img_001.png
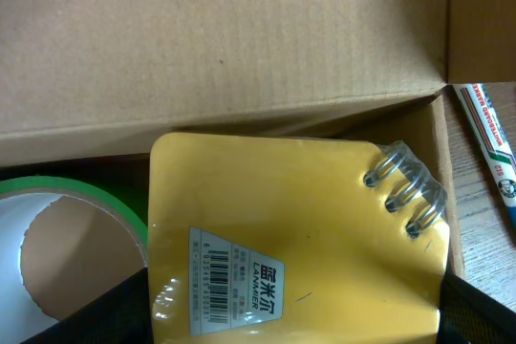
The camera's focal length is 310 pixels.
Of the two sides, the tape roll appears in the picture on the left.
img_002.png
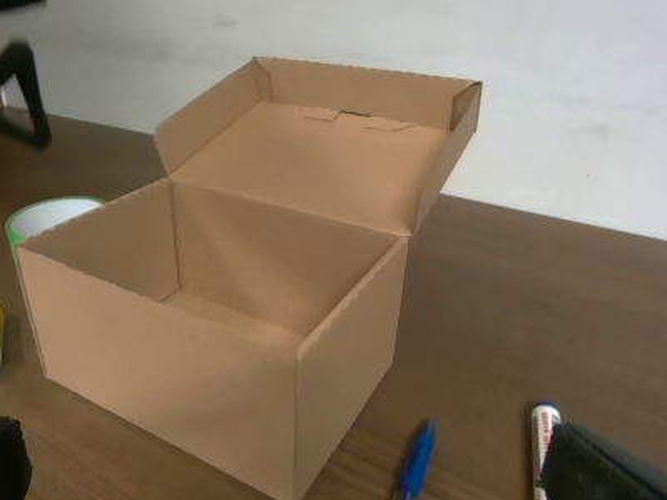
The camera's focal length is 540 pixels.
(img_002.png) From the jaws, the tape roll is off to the left as seen in the photo.
